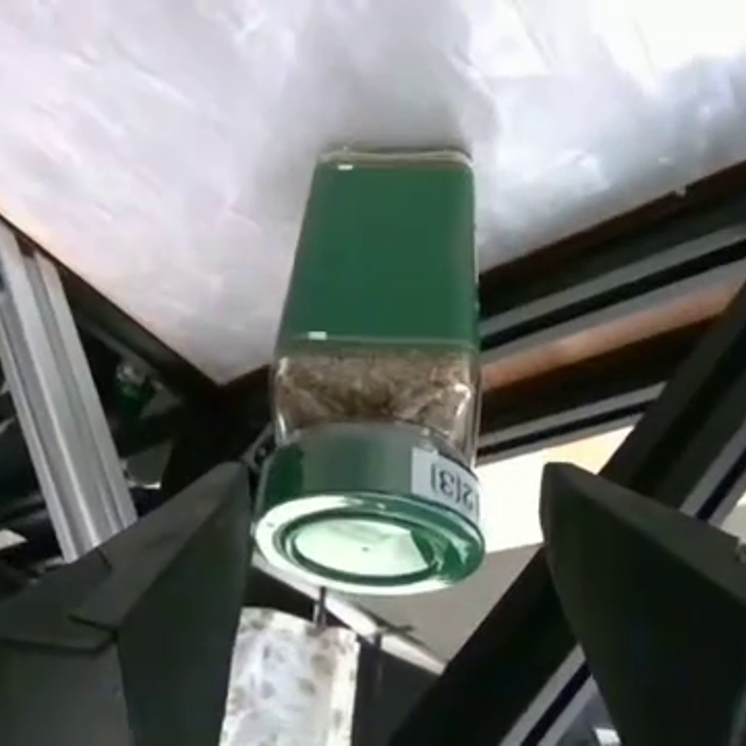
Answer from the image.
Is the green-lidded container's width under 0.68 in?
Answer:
no
